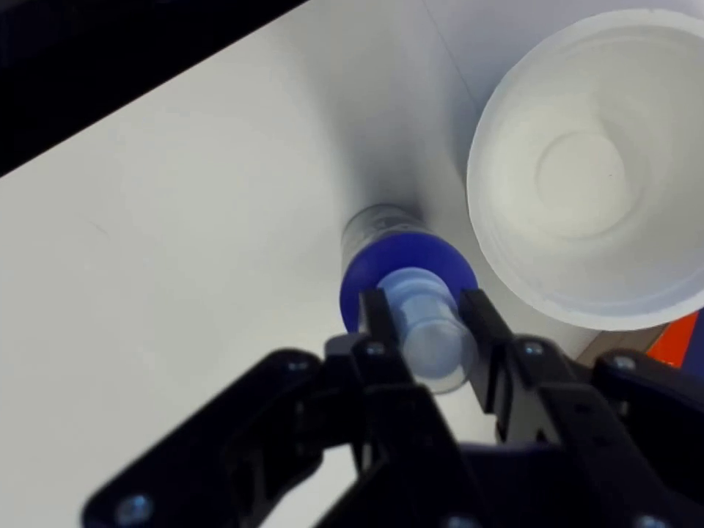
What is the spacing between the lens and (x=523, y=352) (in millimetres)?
127

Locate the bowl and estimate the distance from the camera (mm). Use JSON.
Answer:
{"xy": [584, 183], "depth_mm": 335}

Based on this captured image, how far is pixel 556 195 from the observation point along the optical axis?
33.6cm

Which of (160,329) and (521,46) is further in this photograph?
(160,329)

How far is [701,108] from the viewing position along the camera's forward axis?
29.8 centimetres

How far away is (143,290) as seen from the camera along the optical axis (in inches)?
13.47

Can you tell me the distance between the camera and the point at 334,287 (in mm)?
346

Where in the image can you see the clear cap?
(430, 344)

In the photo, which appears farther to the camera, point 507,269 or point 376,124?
point 376,124

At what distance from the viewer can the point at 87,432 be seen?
36.1 cm

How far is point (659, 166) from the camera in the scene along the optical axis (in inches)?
12.88

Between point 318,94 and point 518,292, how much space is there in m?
0.163

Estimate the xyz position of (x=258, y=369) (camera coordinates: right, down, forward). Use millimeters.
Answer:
(-21, 23, 118)

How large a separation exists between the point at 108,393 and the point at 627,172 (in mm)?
360

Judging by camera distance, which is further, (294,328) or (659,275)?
(294,328)

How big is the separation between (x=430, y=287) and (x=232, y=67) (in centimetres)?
21.2

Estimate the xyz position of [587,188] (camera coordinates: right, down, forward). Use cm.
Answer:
(14.2, -4.6, 33.5)

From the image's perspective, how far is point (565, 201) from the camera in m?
0.337

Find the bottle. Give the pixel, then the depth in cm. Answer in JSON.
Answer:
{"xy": [377, 254], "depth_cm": 20.0}

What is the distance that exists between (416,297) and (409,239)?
0.037 meters
